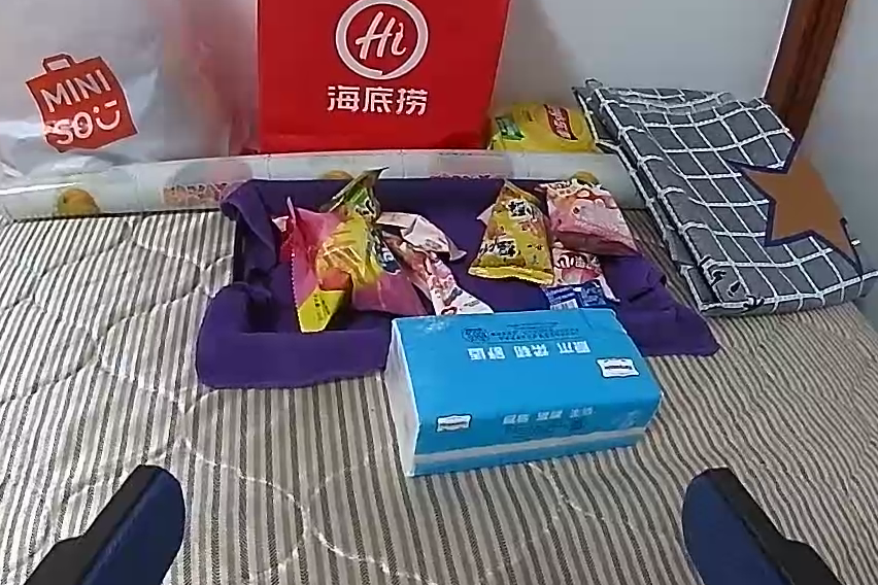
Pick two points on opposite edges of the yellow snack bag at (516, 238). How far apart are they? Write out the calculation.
True size ≈ 7.3 cm
Endpoints: (511, 278), (523, 189)
Size in the image = √((523 - 511)² + (278 - 189)²) = 90 px
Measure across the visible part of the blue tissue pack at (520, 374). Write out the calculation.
True size ≈ 9.3 cm
Endpoints: (515, 312), (529, 459)
Size in the image = √((529 - 515)² + (459 - 312)²) = 148 px
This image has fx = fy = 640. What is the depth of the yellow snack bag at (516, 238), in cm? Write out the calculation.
Depth = focal length · true size / size in the image = 640 · 7.3 / 90 = 51.9 cm
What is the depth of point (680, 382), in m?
0.457
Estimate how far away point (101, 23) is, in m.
0.435
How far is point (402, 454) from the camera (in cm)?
37.7
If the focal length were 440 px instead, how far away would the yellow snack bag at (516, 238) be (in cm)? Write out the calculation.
Depth = focal length · true size / size in the image = 440 · 7.3 / 90 = 35.7 cm
